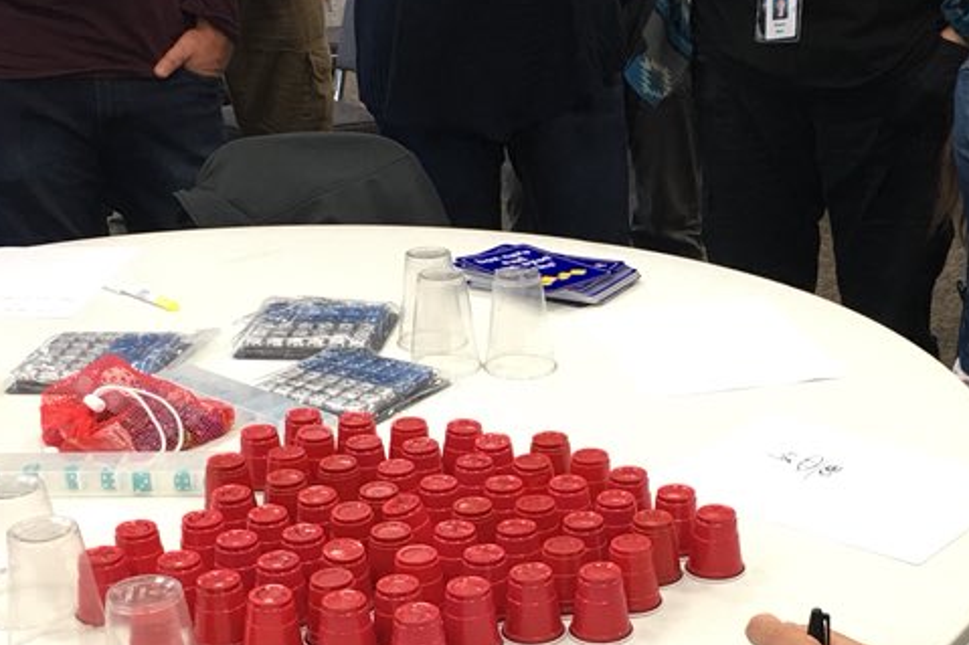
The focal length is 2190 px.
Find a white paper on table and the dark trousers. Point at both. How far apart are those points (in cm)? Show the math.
White paper on table: pixel (854, 486), depth ~ 176.2 cm
Dark trousers: pixel (836, 178), depth ~ 285.6 cm
Difference across the image ~ 44.6 cm
Depth difference = 285.6 - 176.2 = 109.4 cm
Straight-line distance = sqrt(difference across the image**2 + depth difference**2) = sqrt(44.6**2 + 109.4**2) = 118.1 cm
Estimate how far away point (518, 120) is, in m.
2.935
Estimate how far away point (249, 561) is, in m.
1.531
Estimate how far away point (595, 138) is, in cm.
302.0
